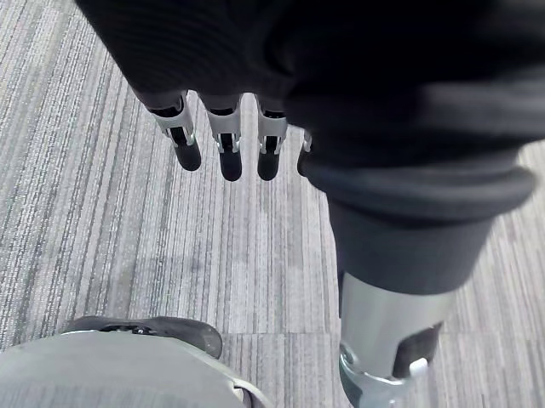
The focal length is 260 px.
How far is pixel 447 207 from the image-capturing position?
0.201 ft

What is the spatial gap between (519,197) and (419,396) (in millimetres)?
522

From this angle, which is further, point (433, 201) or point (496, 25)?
point (433, 201)

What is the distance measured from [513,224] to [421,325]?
0.816m

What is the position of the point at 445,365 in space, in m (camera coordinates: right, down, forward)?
(0.312, 0.287, 0.481)

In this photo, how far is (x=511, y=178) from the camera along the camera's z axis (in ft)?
0.198

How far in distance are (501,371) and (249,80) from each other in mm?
767

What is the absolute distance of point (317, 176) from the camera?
2.85 inches

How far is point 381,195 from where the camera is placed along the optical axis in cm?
6.3

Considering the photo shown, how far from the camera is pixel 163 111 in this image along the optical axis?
0.119 metres

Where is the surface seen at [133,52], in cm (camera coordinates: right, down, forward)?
(-3.8, -4.2, 6.8)

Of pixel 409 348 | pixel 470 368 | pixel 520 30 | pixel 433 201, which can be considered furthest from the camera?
pixel 470 368

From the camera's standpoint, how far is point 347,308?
94 millimetres

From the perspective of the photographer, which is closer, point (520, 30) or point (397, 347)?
point (520, 30)

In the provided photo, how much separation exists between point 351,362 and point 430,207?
0.238 feet

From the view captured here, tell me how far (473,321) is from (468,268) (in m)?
0.610

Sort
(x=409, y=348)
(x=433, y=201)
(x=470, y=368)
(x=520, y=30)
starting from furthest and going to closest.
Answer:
(x=470, y=368) > (x=409, y=348) > (x=433, y=201) > (x=520, y=30)

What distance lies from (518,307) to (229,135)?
0.792m

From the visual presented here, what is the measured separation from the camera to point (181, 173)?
38.1 cm

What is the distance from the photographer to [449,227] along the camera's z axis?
6.6 cm

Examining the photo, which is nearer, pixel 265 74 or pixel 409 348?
pixel 265 74

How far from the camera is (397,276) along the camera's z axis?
76mm

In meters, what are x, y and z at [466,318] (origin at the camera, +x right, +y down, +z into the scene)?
(0.385, 0.217, 0.529)
